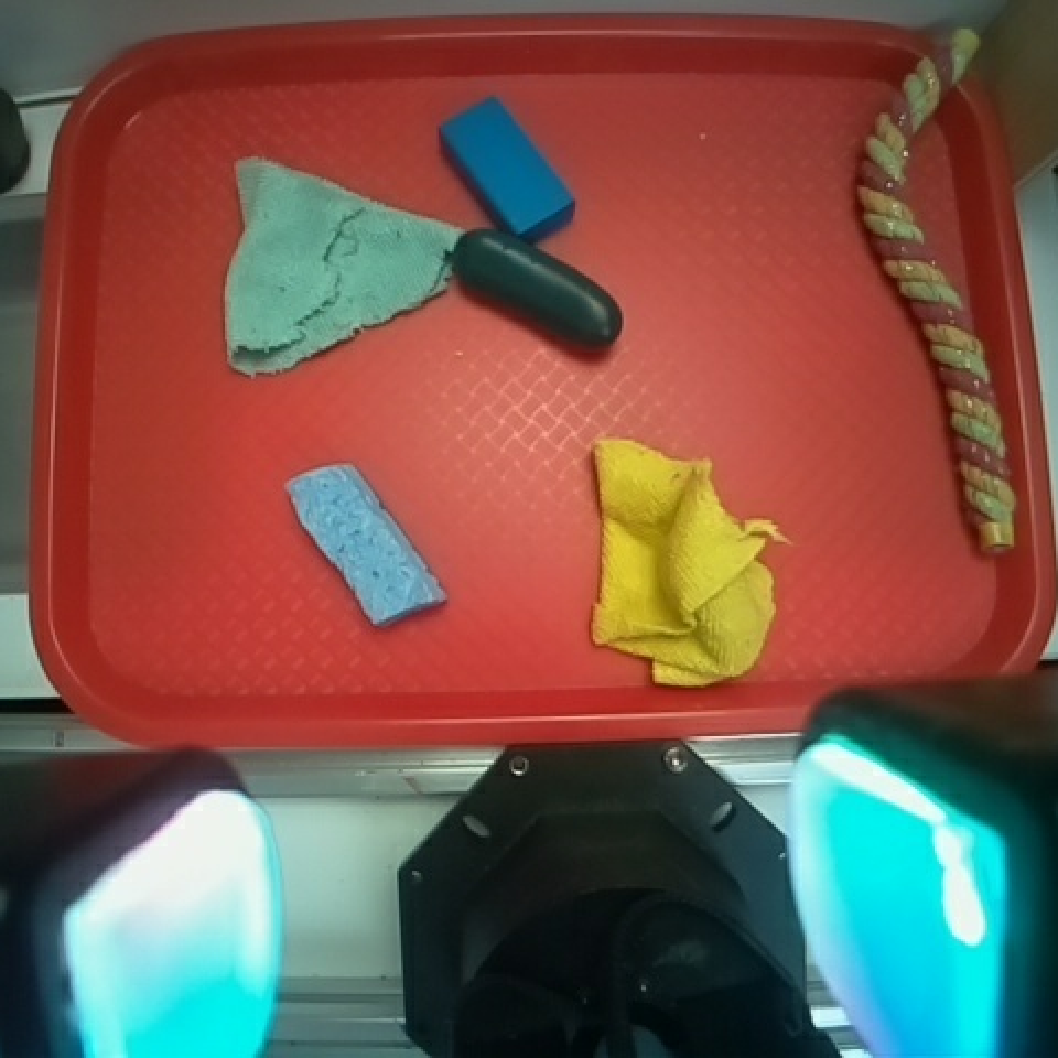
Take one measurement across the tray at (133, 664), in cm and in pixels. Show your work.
True size ≈ 41.5 cm
Edge pixels: (36, 391), (1034, 369)
Size in pixels = sqrt((1034 - 36)^2 + (391 - 369)^2) = 998 px
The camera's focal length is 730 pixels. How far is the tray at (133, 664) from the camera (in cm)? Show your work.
Distance = focal length * true size / size in pixels = 730 * 41.5 / 998 = 30.4 cm
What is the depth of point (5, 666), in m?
0.291
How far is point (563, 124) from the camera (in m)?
0.314
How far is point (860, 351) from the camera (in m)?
0.309
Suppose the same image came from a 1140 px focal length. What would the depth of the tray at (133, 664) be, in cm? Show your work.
Distance = focal length * true size / size in pixels = 1140 * 41.5 / 998 = 47.4 cm
